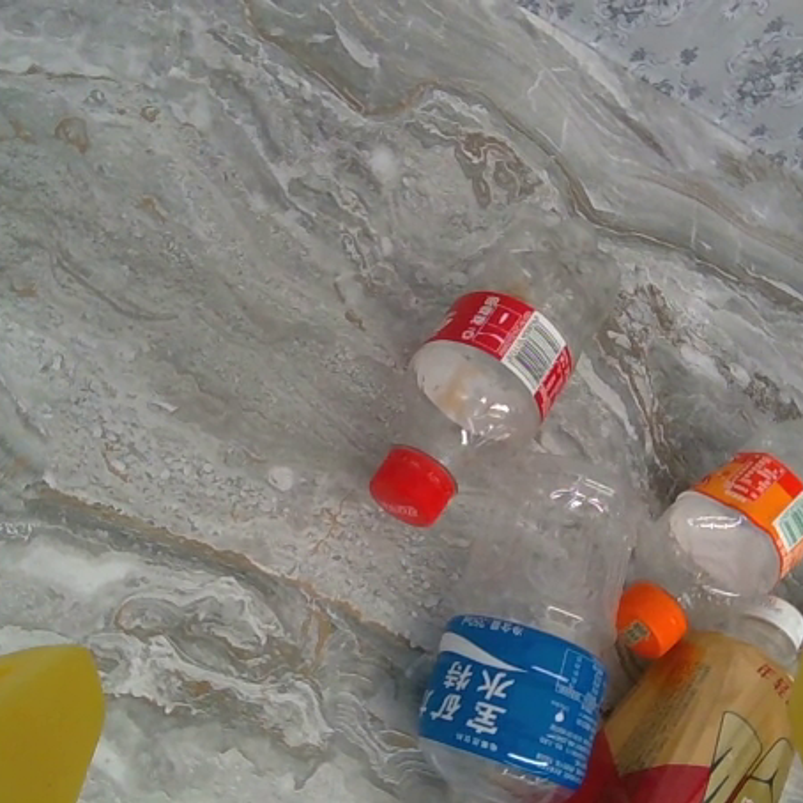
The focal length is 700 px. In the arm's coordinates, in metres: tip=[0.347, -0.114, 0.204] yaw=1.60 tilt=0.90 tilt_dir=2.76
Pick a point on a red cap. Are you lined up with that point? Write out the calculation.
Red cap: at (412, 485)
Going straight down, the gripper lands at: (213, 683)
Gap right in the picture ≈ 0.059 m
Gap up in the picture ≈ 0.070 m
Picture right, in the arm's axes = (cos(yaw), sin(yaw)) = (cos(1.60), sin(1.60)) = (-0.029, 1.000)
Picture up, in the arm's axes = (-sin(yaw), cos(yaw)) = (-1.000, -0.029)
Move = gap right * picture right + gap up * picture up = 0.059 * (-0.029, 1.000) + 0.070 * (-1.000, -0.029) = (-0.072, 0.057) m
Goal = tip + move = (0.347, -0.114) + (-0.072, 0.057) = (0.275, -0.057) m
Distance to move = sqrt((-0.072)^2 + 0.057^2) = 0.092 m
Lined up (within 0.02 m)? 0.092 >= 0.02, so no
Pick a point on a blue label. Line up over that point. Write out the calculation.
Blue label: at (515, 694)
Going straight down, the gripper lands at: (213, 683)
Gap right in the picture ≈ 0.091 m
Gap up in the picture ≈ -0.004 m
Picture right, in the arm's axes = (cos(yaw), sin(yaw)) = (cos(1.60), sin(1.60)) = (-0.029, 1.000)
Picture up, in the arm's axes = (-sin(yaw), cos(yaw)) = (-1.000, -0.029)
Move = gap right * picture right + gap up * picture up = 0.091 * (-0.029, 1.000) + (-0.004) * (-1.000, -0.029) = (0.001, 0.091) m
Goal = tip + move = (0.347, -0.114) + (0.001, 0.091) = (0.348, -0.023) m
Distance to move = sqrt(0.001^2 + 0.091^2) = 0.091 m
Lined up to begin with (within 0.02 m)? 0.091 >= 0.02, so no
